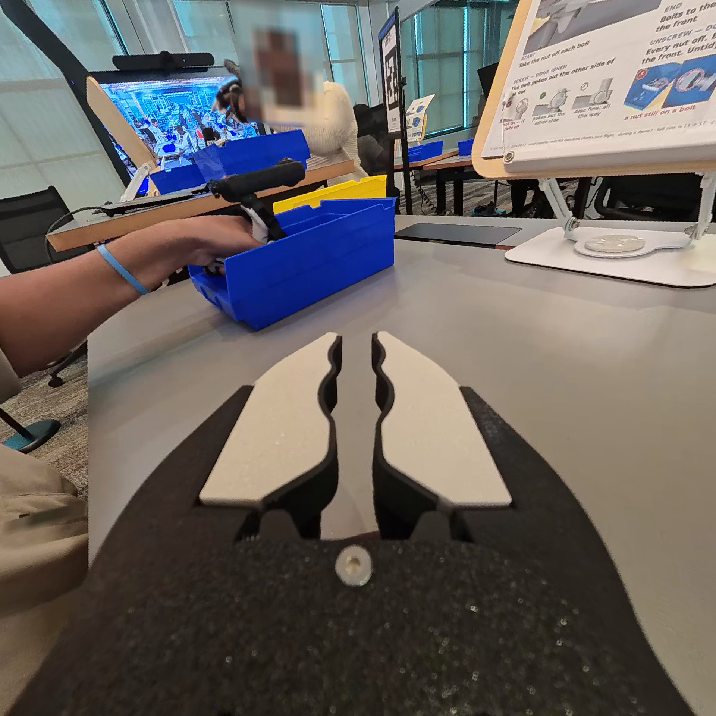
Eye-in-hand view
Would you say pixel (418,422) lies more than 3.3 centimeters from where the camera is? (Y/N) Y
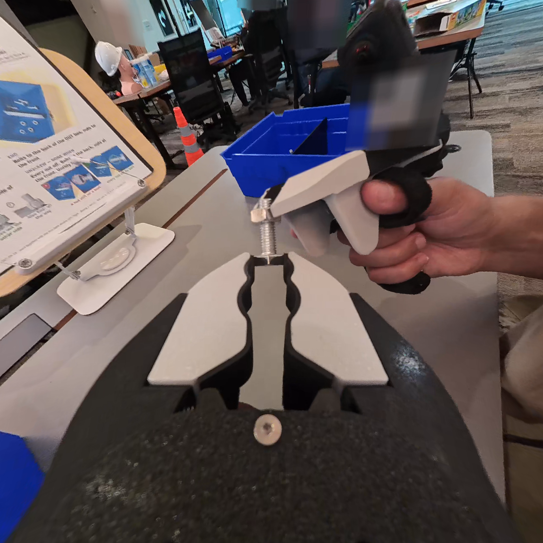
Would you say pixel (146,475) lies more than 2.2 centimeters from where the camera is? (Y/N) Y
